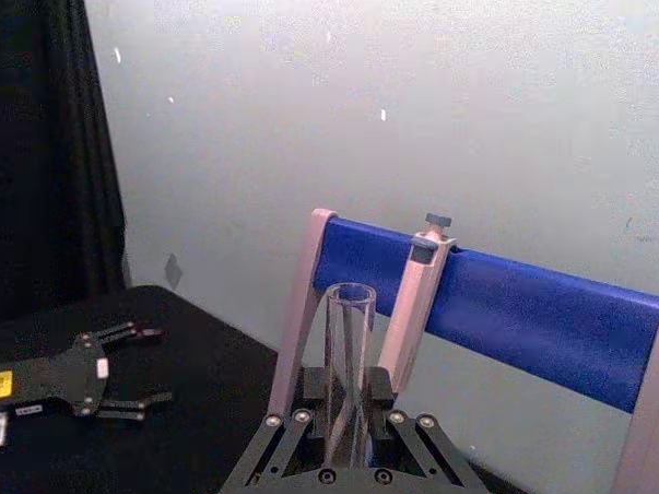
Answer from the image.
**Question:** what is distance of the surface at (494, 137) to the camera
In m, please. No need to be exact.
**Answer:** Looks like 0.38 metres.

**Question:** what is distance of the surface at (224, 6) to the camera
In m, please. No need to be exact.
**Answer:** Looks like 0.58 metres.

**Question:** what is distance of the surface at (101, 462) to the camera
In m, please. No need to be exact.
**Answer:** Looks like 0.44 metres.

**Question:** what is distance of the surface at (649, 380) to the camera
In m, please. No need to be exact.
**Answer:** Looks like 0.23 metres.

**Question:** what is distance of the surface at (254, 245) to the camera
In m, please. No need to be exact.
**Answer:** Looks like 0.66 metres.

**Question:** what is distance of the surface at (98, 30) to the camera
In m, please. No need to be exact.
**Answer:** Looks like 0.83 metres.

